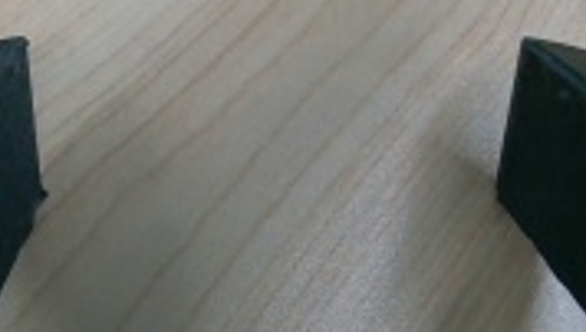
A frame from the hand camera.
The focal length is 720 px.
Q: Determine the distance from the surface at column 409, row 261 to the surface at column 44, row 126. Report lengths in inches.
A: They're about 2.3 in apart.
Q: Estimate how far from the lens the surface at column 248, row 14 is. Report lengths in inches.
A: The depth is 4.6 in.
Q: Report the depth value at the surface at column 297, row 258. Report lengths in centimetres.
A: It's 10.3 cm away.
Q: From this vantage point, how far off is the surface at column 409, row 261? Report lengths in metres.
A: That's 0.104 m.
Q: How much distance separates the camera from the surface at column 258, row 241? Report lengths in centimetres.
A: The surface at column 258, row 241 sits about 10.3 cm away.
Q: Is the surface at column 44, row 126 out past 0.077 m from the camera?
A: yes
